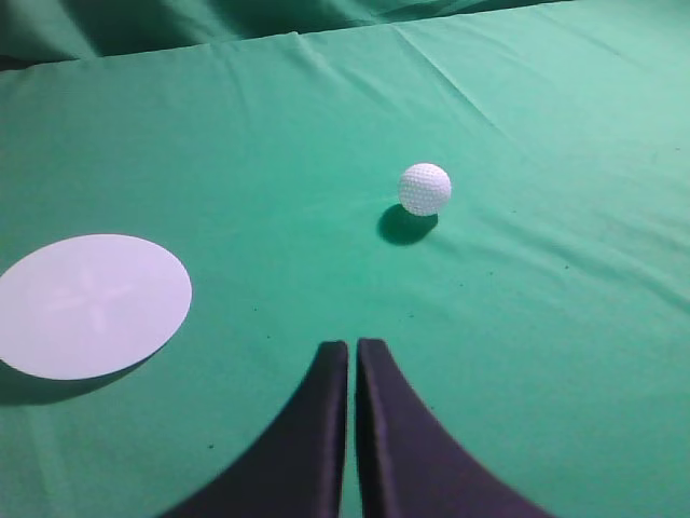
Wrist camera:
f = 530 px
1. For a 1 in opening, is the white dimpled ball narrow enough?
no
2. I'd like the distance from the camera to the white dimpled ball. [inches] Number only.
15.0
